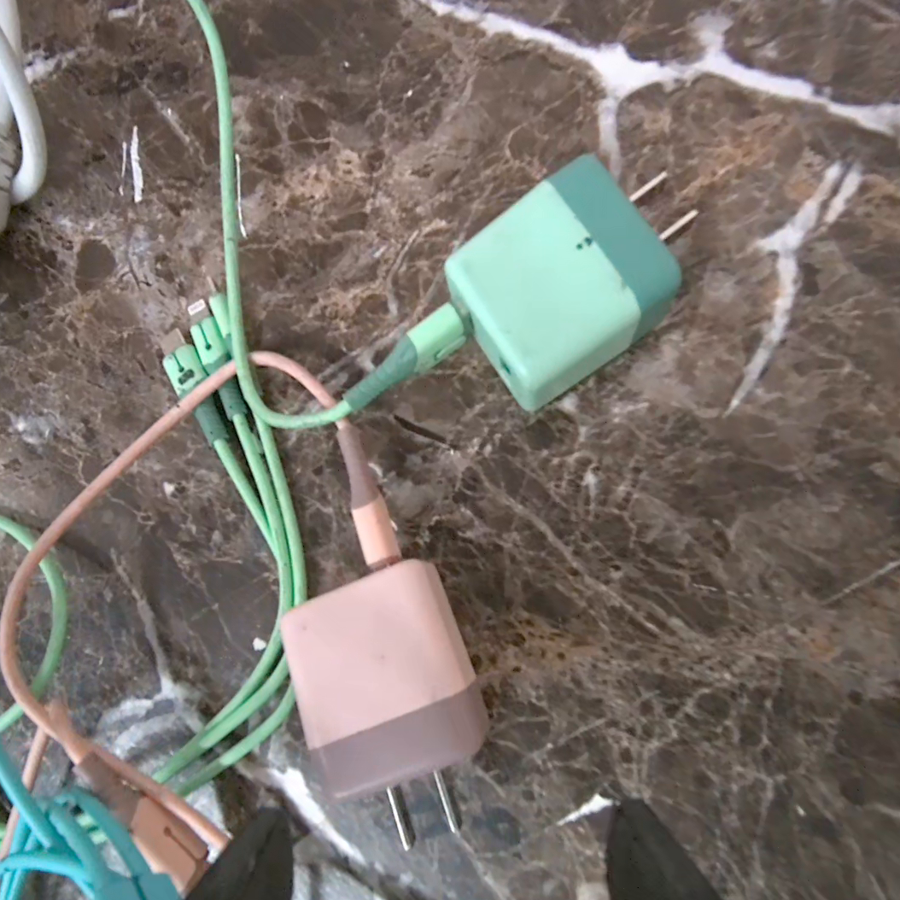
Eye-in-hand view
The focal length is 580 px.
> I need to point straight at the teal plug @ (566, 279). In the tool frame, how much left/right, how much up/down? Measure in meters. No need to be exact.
right by 0.03 metres, up by 0.07 metres
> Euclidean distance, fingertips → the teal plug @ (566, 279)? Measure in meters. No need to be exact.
0.11 metres
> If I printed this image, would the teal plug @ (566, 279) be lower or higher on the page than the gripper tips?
higher
